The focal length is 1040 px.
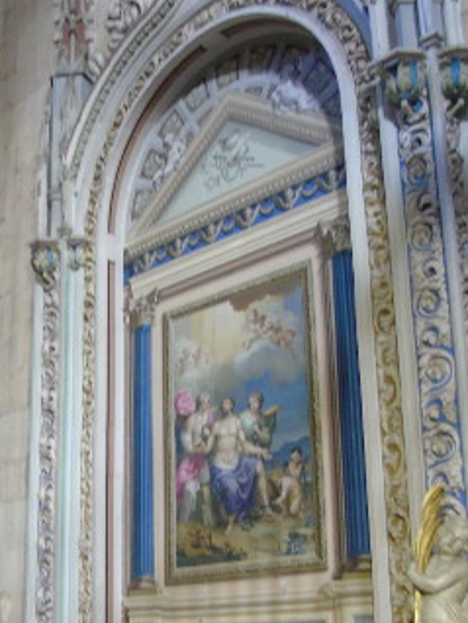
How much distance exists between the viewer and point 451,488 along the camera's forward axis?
5.61m

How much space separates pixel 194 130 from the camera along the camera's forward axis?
9.12 metres

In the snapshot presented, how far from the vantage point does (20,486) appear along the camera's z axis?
29.3 ft

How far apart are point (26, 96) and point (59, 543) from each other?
4.65 meters

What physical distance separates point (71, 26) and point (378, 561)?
604 cm

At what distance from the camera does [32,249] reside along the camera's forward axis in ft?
30.0

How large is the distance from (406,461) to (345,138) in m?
2.35

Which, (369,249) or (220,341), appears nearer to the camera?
(369,249)

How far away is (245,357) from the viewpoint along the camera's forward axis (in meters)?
7.89

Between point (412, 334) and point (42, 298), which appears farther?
point (42, 298)

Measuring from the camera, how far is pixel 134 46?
30.5ft

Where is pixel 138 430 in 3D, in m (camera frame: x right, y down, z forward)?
(-0.80, 0.99, 8.64)

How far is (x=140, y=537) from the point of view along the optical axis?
8.29 meters

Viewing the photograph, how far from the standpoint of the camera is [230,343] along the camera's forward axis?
8059 mm

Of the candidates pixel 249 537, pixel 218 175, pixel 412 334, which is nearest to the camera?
pixel 412 334

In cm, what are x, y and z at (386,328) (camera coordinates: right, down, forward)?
(92, 11, 644)

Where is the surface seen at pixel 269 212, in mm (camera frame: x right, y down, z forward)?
(261, -746, 8148)

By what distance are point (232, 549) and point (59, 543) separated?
157cm

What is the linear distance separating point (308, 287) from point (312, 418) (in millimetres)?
980

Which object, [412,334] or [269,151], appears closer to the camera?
[412,334]

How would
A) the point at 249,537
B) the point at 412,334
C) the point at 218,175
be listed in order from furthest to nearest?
1. the point at 218,175
2. the point at 249,537
3. the point at 412,334

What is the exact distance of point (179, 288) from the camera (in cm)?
871

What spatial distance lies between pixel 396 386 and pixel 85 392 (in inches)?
130
